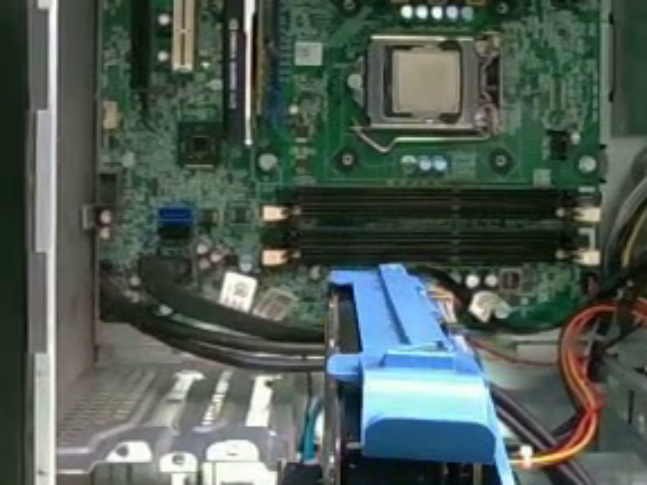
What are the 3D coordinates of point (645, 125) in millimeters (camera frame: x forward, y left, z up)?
(399, -147, 53)

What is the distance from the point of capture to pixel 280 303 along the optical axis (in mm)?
387

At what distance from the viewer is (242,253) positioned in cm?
43.4

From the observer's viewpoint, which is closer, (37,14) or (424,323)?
(424,323)

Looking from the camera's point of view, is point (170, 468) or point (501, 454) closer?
point (501, 454)

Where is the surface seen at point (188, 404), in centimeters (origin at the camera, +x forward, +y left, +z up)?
(37.0, 5.4, -6.5)

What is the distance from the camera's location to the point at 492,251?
17.07 inches

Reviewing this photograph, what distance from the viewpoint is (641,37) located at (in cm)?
39.8

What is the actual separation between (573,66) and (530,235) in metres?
0.086

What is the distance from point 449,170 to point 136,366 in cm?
17.8

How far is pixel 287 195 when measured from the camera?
0.427 meters

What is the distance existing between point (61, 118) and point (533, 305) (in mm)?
238

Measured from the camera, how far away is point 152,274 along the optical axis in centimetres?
38.4

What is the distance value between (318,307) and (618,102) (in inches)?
7.03

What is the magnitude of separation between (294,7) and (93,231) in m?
0.143

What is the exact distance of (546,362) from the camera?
0.446m

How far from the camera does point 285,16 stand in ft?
1.392

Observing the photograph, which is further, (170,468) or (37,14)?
(170,468)

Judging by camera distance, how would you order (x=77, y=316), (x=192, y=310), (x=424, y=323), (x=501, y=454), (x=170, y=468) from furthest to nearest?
1. (x=77, y=316)
2. (x=192, y=310)
3. (x=170, y=468)
4. (x=424, y=323)
5. (x=501, y=454)

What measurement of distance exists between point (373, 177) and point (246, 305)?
4.03 inches

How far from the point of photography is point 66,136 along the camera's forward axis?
1.219ft

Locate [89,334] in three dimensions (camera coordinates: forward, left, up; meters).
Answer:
(0.432, 0.111, -0.043)

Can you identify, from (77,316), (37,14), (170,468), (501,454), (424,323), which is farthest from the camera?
(77,316)
